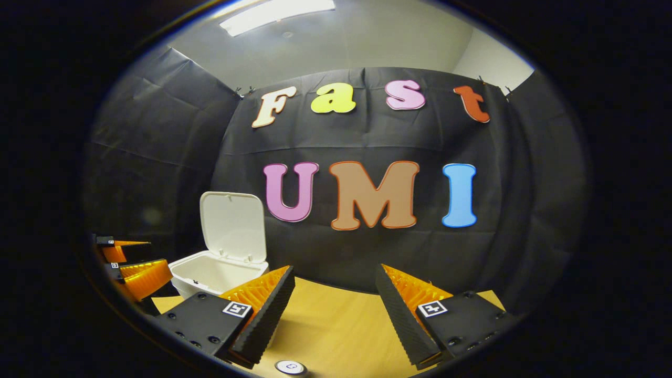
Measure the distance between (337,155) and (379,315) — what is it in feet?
2.40

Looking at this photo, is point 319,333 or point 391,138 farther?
point 391,138

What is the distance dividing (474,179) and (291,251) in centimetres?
89.4

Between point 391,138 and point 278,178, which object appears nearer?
point 391,138

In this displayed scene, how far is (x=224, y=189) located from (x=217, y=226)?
0.67 meters

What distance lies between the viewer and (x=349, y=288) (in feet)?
2.27

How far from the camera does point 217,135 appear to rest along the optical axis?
0.88m

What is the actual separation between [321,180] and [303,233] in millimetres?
286

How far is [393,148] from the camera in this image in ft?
2.05

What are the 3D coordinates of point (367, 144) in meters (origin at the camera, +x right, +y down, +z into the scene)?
(0.151, -0.290, 0.670)

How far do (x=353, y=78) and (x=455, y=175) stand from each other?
2.597 feet

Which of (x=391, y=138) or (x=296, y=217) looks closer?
(x=391, y=138)

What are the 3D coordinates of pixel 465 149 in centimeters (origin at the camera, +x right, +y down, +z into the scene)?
(55.0, -26.1, 51.5)

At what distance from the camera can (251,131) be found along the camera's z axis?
861 mm

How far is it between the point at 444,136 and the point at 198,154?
129.9 cm

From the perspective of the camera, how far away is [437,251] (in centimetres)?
56.0

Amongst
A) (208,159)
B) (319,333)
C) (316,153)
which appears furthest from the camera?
(208,159)

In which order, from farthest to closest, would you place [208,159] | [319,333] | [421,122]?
1. [208,159]
2. [421,122]
3. [319,333]

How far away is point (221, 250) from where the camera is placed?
369 millimetres

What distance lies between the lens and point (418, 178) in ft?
1.95

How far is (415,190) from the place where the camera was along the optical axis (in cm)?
59.9

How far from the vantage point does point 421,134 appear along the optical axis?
1.907ft

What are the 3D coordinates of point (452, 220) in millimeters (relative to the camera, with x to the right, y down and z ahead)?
(463, 65, 539)
